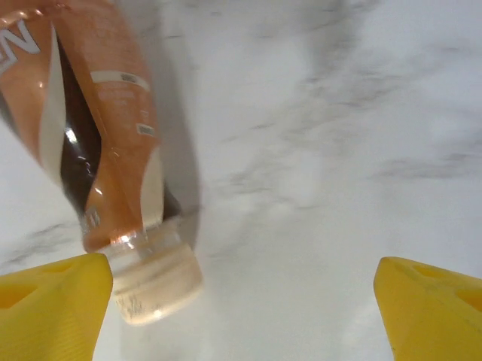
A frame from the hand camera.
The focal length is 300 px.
end effector to the brown bottle axial	24 millimetres
the brown bottle offset from gripper (L/R)	53 millimetres to the left
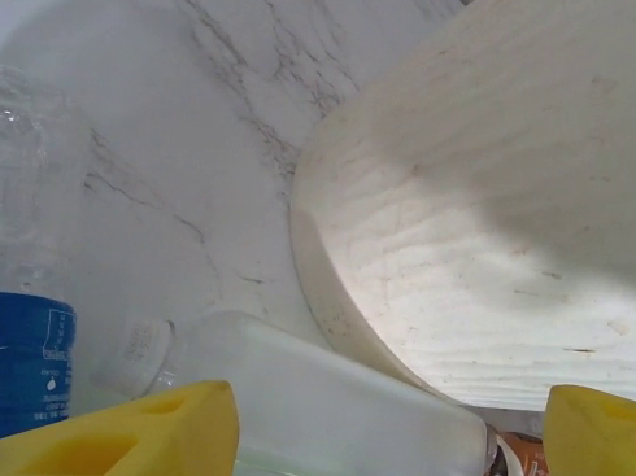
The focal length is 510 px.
end effector to the bottle at (317, 392) axial	105 millimetres
the blue label at (22, 333) offset from gripper (L/R)	106 millimetres to the left
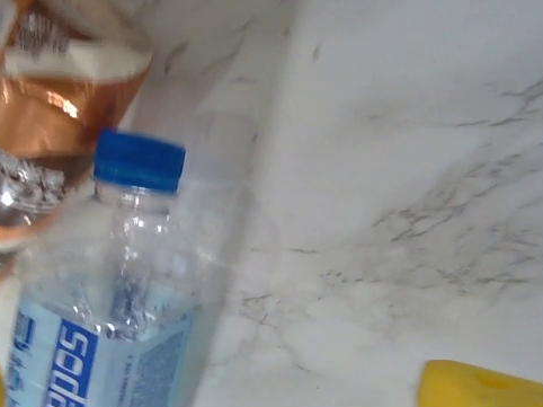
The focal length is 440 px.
end effector to the blue-capped bottle axial	61 millimetres
the blue-capped bottle offset from gripper (L/R)	36 millimetres to the left
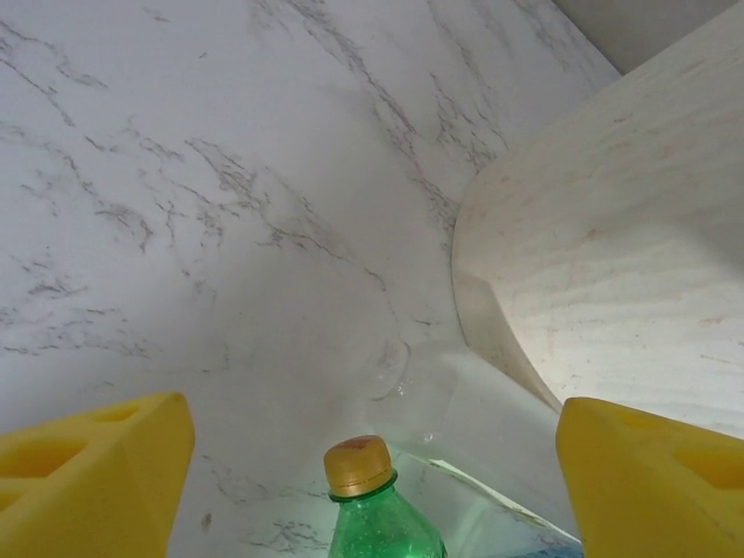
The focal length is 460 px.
end effector to the green bottle axial	50 millimetres
